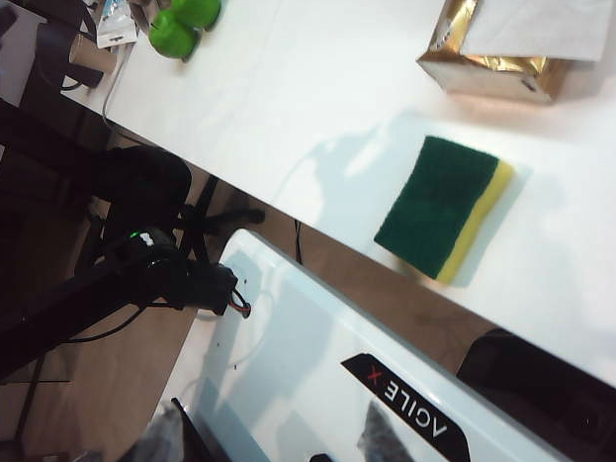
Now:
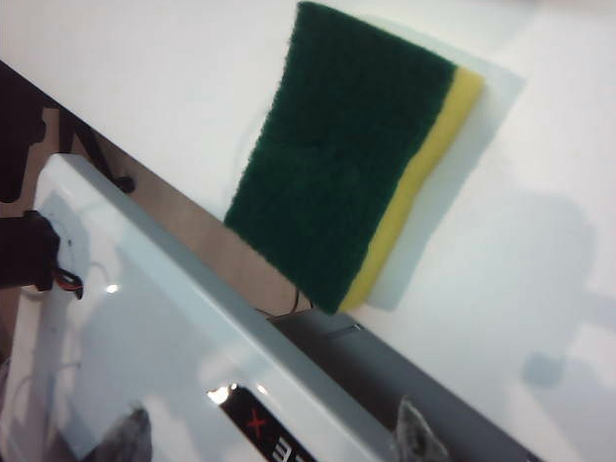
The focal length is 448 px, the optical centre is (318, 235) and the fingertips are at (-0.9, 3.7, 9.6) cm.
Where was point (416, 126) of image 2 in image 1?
[480, 184]
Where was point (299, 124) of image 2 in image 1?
[421, 188]
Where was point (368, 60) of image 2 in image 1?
[458, 158]
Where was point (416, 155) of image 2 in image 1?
[481, 198]
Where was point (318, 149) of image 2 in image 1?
[430, 200]
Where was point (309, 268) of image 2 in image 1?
[422, 256]
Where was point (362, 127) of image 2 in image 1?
[454, 187]
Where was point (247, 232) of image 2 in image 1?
[387, 243]
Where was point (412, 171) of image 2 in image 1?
[479, 207]
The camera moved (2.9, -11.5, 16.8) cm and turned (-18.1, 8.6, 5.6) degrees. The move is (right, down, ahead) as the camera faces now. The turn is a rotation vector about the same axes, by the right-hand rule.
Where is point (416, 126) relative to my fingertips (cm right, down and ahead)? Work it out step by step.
Match in image 1: (480, 184)
Lens distortion: small
Corrected for the turn = (480, 184) rotated by (18.1, -8.6, -5.6) degrees = (405, 22)
Parallax in y = 22 - 126 = -104 px
Pixels from centre = 22 - 235 = -213 px
Depth = (focal length * move down - pixels from centre * move ahead) / parallax = (448 * (-11.5) - (-213) * 16.8) / (-104) = (-5152 - (-3578.4)) / (-104) = -1573.6 / (-104) = 15.1 cm
Right of the camera = (x - centre x) * depth / focal length = (416 - 318) * 15.1 / 448 = 3.3 cm
Down from the camera = (y - centre y) * depth / focal length = (126 - 235) * 15.1 / 448 = -3.7 cm
From the fingertips = (right, down, depth) - fingertips = (3.3, -3.7, 15.1) - (-0.9, 3.7, 9.6) = (4.2, -7.4, 5.5) cm
Would the fingertips close on that exact spot? no
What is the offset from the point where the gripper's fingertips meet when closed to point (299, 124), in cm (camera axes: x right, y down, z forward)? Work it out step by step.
Match in image 1: (421, 188)
Lens distortion: small
Corrected for the turn = (421, 188) rotated by (18.1, -8.6, -5.6) degrees = (345, 30)
Parallax in y = 30 - 124 = -94 px
Pixels from centre = 30 - 235 = -205 px
Depth = (focal length * move down - pixels from centre * move ahead) / parallax = (448 * (-11.5) - (-205) * 16.8) / (-94) = (-5152 - (-3444)) / (-94) = -1708 / (-94) = 18.2 cm
Right of the camera = (x - centre x) * depth / focal length = (299 - 318) * 18.2 / 448 = -0.8 cm
Down from the camera = (y - centre y) * depth / focal length = (124 - 235) * 18.2 / 448 = -4.5 cm
From the fingertips = (right, down, depth) - fingertips = (-0.8, -4.5, 18.2) - (-0.9, 3.7, 9.6) = (0.1, -8.2, 8.6) cm
Would the fingertips close on that exact spot? no
